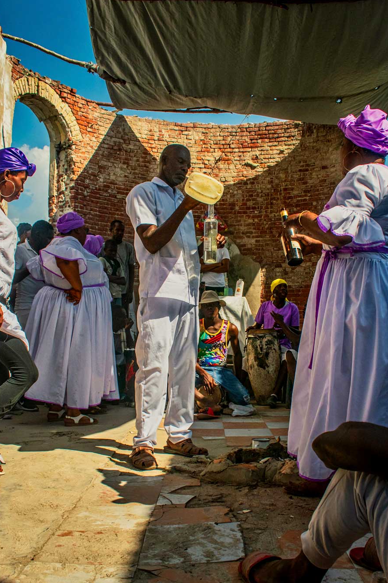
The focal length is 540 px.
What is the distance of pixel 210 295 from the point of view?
20.0ft

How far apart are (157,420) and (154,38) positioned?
3479mm

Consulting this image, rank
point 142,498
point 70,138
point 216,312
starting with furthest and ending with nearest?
point 70,138, point 216,312, point 142,498

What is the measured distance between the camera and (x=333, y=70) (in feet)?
17.3

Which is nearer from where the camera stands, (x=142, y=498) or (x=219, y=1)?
(x=142, y=498)

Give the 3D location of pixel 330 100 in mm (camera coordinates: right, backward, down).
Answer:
(1482, -5915, -2060)

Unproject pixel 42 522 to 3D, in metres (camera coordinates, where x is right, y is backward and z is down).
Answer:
(-0.59, -2.08, 0.91)

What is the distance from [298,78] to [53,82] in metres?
5.96

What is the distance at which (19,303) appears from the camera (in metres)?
5.57

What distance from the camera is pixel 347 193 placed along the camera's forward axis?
7.55 feet

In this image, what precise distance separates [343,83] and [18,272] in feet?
12.5

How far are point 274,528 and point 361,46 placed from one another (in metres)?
4.45

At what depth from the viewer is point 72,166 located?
1043 cm

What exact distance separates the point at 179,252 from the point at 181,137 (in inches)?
343

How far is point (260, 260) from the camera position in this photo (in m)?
11.1

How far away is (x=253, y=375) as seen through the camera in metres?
6.47

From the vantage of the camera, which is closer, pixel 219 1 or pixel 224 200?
pixel 219 1

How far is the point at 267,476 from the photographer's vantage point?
2680 millimetres

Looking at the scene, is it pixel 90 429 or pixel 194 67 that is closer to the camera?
pixel 90 429

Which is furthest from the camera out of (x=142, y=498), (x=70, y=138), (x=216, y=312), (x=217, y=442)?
(x=70, y=138)

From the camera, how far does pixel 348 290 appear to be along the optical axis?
230 centimetres

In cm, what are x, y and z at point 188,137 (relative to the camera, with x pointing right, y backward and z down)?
(-12, -1151, -322)

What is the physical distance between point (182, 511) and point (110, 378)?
2715 mm
